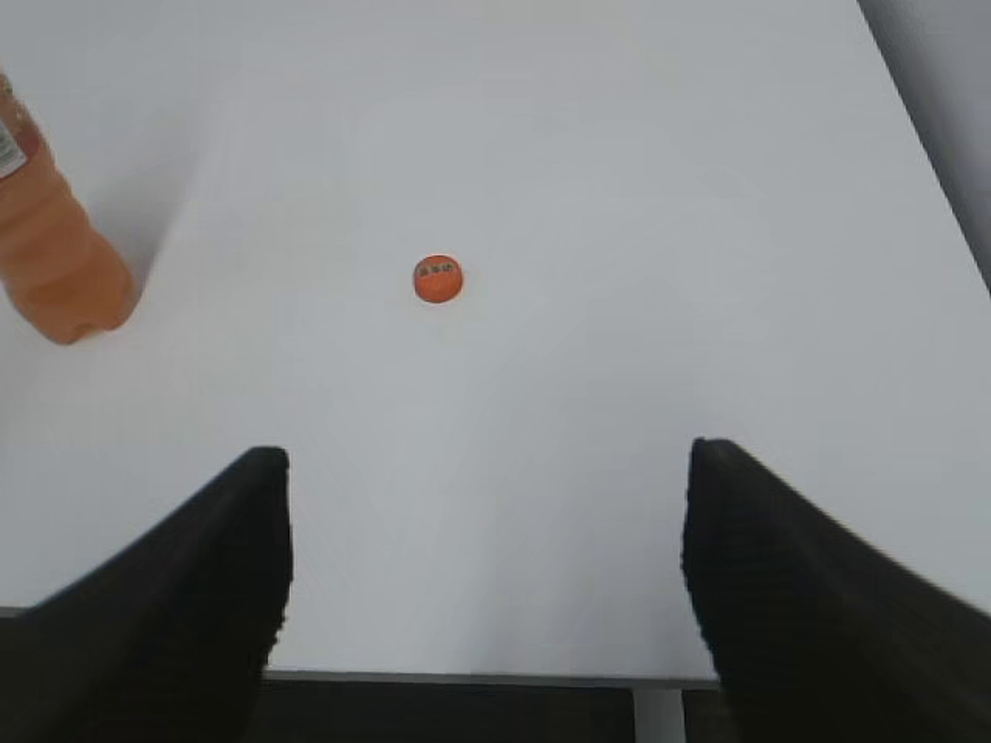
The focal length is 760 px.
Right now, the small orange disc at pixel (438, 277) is 33.8cm from the gripper tips.
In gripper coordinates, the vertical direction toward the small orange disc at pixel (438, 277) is down.
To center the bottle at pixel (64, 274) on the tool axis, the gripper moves 22.8cm to the left and 6.6cm down.
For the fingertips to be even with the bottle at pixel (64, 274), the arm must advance 30.3cm.
